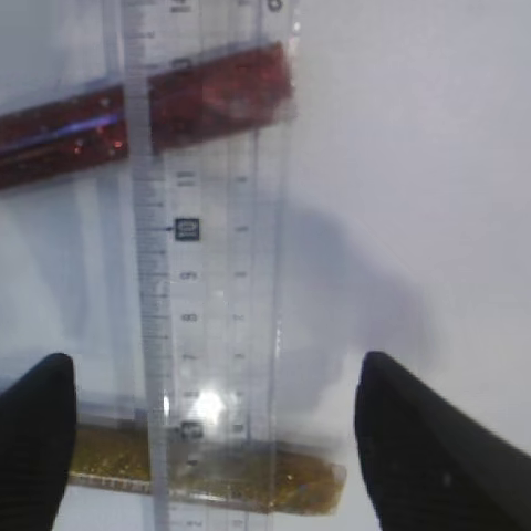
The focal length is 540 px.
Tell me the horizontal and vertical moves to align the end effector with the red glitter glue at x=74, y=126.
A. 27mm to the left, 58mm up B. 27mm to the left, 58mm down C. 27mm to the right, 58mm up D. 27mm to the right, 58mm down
A. 27mm to the left, 58mm up
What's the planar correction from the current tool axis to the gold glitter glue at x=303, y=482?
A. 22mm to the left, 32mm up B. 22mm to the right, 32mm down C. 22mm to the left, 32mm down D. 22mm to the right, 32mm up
B. 22mm to the right, 32mm down
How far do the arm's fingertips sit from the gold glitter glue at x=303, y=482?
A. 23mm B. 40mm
B. 40mm
